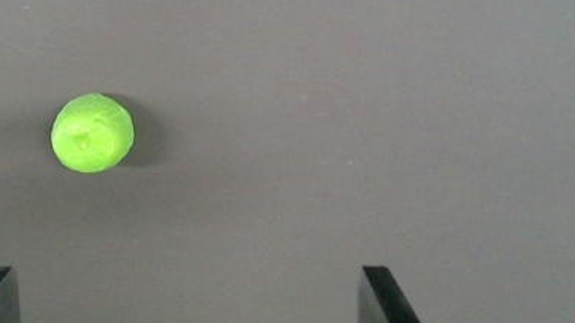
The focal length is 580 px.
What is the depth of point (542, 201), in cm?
61.0
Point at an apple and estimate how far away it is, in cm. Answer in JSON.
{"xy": [92, 130], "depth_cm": 53.9}
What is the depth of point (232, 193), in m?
0.614
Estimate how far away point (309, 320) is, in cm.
64.7
